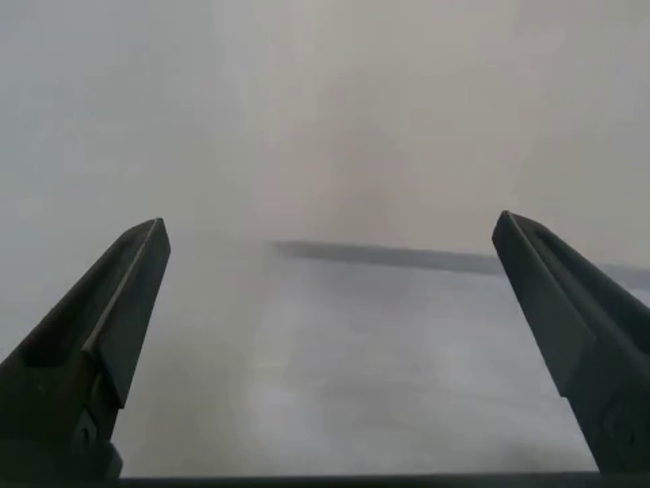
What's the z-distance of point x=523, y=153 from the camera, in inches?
About 25.5 in from the camera.

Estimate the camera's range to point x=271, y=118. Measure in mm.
Roughly 651 mm.

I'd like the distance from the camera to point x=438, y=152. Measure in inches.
I'd say 26.1 in.

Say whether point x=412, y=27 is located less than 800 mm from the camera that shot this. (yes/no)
yes

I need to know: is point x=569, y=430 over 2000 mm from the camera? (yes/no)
no

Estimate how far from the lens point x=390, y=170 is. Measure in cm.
Point x=390, y=170 sits about 69.2 cm away.

